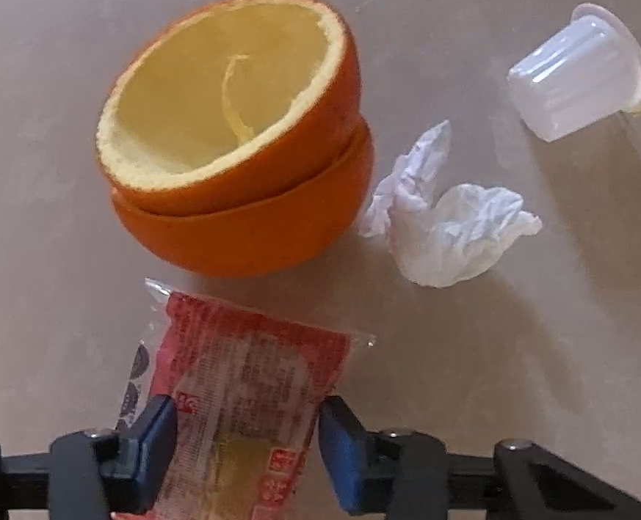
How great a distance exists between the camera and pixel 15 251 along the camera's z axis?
20.2 centimetres

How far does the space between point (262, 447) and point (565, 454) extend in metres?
0.108

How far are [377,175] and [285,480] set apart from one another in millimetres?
113

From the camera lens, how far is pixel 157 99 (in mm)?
164

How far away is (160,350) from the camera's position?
14.7 cm

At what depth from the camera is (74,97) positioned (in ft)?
0.718

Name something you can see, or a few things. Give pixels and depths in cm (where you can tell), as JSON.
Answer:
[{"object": "clear plastic cup", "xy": [579, 80]}, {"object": "red snack wrapper", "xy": [249, 410], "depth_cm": 14.2}, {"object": "crumpled white tissue", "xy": [451, 219]}]

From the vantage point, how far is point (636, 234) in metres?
0.188

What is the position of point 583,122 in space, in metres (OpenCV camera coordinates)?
(0.100, -0.052, 0.186)

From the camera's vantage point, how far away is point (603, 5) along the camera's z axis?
8.53 inches

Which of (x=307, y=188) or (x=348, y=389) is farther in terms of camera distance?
(x=348, y=389)

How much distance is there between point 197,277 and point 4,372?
90 mm

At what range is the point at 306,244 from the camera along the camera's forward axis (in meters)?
0.154

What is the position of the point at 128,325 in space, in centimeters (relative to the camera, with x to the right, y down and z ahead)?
(-7.0, 2.4, 19.1)

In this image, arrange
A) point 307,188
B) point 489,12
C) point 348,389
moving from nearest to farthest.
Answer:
point 307,188, point 348,389, point 489,12

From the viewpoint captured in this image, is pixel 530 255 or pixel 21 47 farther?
pixel 21 47

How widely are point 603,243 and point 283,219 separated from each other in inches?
4.95

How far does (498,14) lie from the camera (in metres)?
0.217
